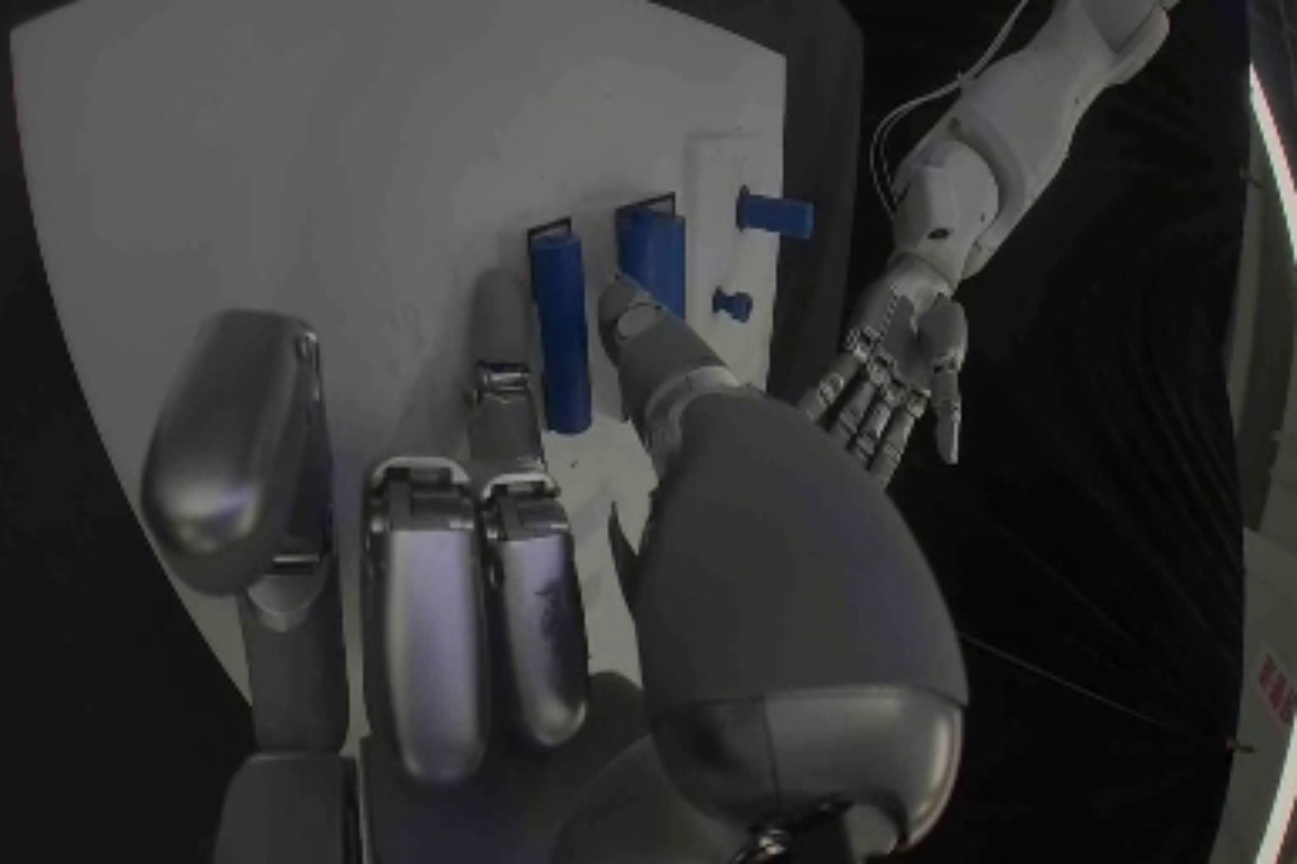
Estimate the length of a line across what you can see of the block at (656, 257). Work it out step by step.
True size ≈ 2.5 cm
Opposite edges: (619, 257), (683, 257)
Size in the image = 683 - 619 = 64 px
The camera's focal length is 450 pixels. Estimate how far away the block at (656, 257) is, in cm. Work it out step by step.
Distance = focal length * true size / size in the image = 450 * 2.5 / 64 = 17.6 cm
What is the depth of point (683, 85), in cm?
20.1
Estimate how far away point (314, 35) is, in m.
0.08
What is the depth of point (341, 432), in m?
0.11
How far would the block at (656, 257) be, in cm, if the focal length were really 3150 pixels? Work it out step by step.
Distance = focal length * true size / size in the image = 3150 * 2.5 / 64 = 123.0 cm
